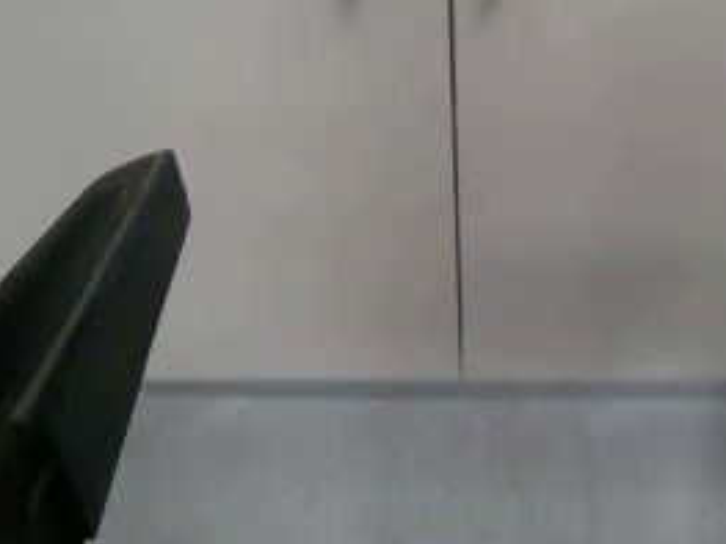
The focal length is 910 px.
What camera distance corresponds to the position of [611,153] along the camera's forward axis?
0.578 meters

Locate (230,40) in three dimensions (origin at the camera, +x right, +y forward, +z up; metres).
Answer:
(-0.077, 0.525, 0.135)

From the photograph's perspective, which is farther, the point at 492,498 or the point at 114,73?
the point at 492,498

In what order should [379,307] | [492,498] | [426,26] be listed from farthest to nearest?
[492,498] > [379,307] > [426,26]

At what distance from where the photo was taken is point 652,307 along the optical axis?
0.711 metres

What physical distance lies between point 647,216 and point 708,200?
1.72 inches

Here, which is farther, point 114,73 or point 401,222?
point 401,222

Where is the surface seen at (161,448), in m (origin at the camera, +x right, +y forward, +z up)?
(-0.190, 0.891, -0.167)

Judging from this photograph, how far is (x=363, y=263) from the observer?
2.233 ft

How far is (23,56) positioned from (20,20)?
0.026m

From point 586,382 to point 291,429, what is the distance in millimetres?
289

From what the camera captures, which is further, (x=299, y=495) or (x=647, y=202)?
(x=299, y=495)

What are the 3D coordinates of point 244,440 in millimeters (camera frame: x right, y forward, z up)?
(-113, 890, -160)

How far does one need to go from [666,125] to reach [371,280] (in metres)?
0.253

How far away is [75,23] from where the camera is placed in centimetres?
52.1

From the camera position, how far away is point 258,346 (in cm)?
77.1

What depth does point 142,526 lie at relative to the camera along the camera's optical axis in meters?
0.846

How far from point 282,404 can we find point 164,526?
155 millimetres

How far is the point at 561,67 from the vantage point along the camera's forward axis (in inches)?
20.65

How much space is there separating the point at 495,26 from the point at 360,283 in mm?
256

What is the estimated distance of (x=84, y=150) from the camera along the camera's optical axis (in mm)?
600

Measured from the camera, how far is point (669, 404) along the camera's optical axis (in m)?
0.883

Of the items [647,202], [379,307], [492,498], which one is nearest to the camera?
[647,202]
